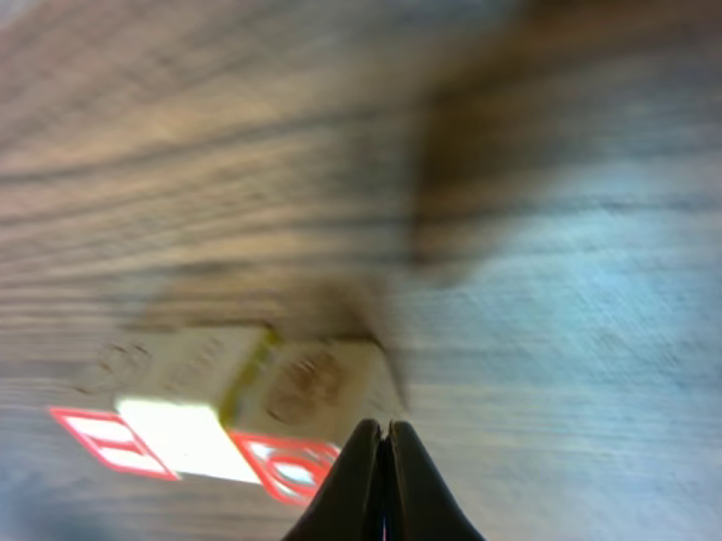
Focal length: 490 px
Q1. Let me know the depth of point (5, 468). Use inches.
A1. 11.9

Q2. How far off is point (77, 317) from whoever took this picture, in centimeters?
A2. 16.2

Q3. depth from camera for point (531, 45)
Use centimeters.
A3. 7.1

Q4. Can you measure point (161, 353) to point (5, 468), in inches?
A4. 9.8

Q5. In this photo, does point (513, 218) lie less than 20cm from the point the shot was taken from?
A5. yes

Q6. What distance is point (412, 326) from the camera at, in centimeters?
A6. 11.6

